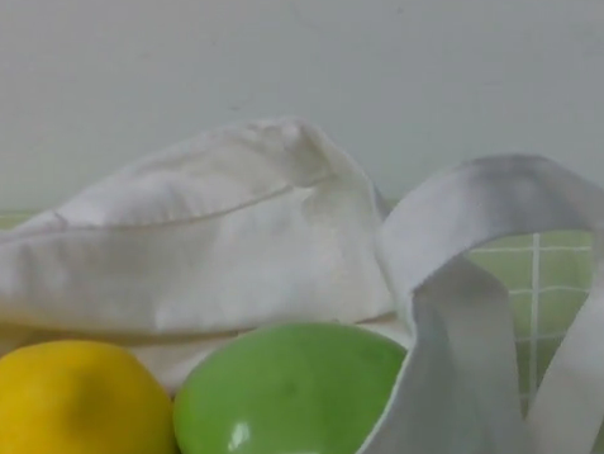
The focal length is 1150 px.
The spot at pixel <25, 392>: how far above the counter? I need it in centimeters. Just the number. 8.8
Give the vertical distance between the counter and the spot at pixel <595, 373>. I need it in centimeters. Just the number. 5.0
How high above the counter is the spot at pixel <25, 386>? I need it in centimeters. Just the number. 8.8
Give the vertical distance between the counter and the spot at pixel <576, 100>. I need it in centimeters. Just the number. 4.7
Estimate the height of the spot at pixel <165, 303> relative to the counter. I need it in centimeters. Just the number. 7.0
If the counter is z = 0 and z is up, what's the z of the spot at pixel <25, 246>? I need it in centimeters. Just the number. 9.9
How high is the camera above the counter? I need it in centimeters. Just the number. 25.1
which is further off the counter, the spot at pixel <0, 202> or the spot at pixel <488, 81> spot at pixel <488, 81>
